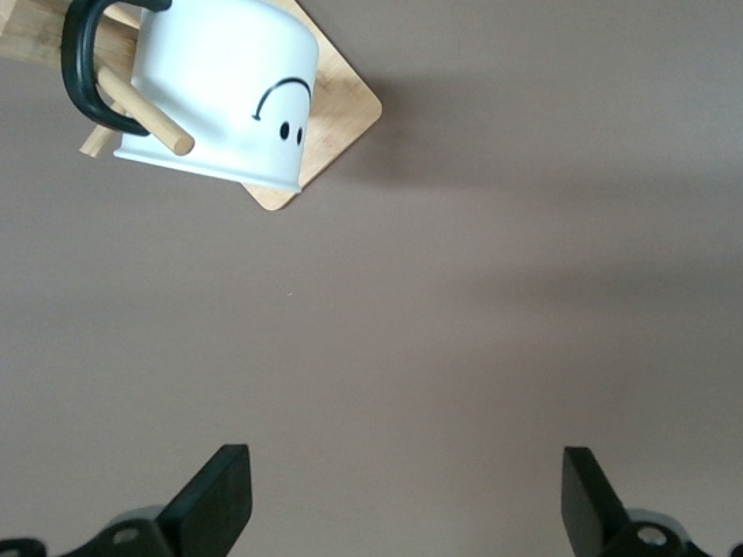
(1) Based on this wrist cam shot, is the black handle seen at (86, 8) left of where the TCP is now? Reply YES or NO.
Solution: YES.
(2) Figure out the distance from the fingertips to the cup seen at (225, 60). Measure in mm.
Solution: I'd put it at 212 millimetres.
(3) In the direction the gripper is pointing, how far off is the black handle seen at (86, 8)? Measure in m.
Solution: Approximately 0.069 metres.
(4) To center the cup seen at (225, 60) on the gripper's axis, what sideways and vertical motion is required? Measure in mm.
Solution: Go 95 millimetres left and 158 millimetres up.
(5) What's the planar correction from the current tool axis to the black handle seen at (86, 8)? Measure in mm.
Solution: You'd move 138 millimetres left and 168 millimetres up.
